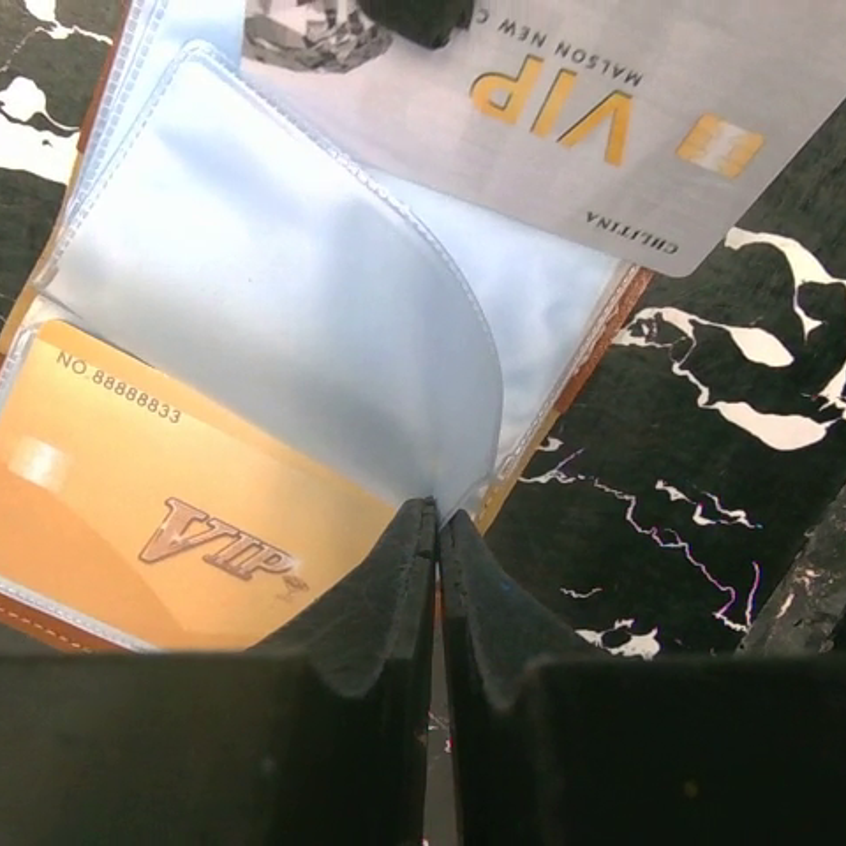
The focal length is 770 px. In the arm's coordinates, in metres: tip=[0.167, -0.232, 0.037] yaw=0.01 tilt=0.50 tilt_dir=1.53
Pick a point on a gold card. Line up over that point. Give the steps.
Gold card: at (134, 515)
Spot straight below the gripper: (432, 473)
Offset right in the picture ≈ -0.058 m
Offset up in the picture ≈ 0.001 m
Picture right, in the arm's axes = (cos(yaw), sin(yaw)) = (cos(0.01), sin(0.01)) = (1.000, 0.010)
Picture up, in the arm's axes = (-sin(yaw), cos(yaw)) = (-0.010, 1.000)
Move = offset right * picture right + offset up * picture up = -0.058 * (1.000, 0.010) + 0.001 * (-0.010, 1.000) = (-0.058, 0.000) m
Goal = tip + move = (0.167, -0.232) + (-0.058, 0.000) = (0.109, -0.232) m
Length of the move = sqrt((-0.058)^2 + 0.000^2) = 0.058 m
Lined up before moving (within 0.02 m)? 0.058 >= 0.02, so no
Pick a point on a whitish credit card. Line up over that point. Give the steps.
Whitish credit card: at (607, 115)
Spot straight below the gripper: (432, 473)
Offset right in the picture ≈ 0.027 m
Offset up in the picture ≈ 0.074 m
Picture right, in the arm's axes = (cos(yaw), sin(yaw)) = (cos(0.01), sin(0.01)) = (1.000, 0.010)
Picture up, in the arm's axes = (-sin(yaw), cos(yaw)) = (-0.010, 1.000)
Move = offset right * picture right + offset up * picture up = 0.027 * (1.000, 0.010) + 0.074 * (-0.010, 1.000) = (0.026, 0.074) m
Goal = tip + move = (0.167, -0.232) + (0.026, 0.074) = (0.193, -0.158) m
Length of the move = sqrt(0.026^2 + 0.074^2) = 0.078 m
Lined up before moving (within 0.02 m)? 0.078 >= 0.02, so no
